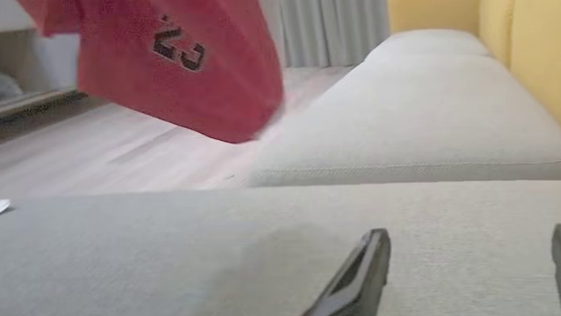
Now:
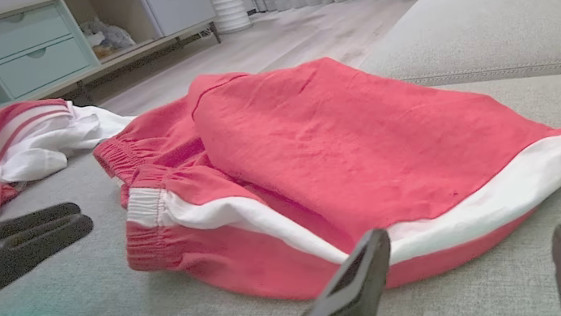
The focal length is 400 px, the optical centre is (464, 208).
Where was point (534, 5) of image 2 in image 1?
[439, 105]
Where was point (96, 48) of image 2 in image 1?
out of view
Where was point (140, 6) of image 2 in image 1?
[33, 55]
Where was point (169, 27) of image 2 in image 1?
[65, 79]
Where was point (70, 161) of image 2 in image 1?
out of view
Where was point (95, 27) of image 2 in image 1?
out of view
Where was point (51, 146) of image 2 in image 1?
out of view
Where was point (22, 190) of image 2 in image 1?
out of view
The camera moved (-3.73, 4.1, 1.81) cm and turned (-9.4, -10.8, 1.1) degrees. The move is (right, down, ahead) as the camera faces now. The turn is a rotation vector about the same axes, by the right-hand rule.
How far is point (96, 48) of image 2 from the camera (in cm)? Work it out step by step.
In image 1: out of view, so can't triangulate
Depth by eye ≈ 206.7 cm
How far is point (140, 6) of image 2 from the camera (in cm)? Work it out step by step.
In image 1: (33, 55)
Lens distortion: too large to triangulate
Depth by eye ≈ 218.5 cm
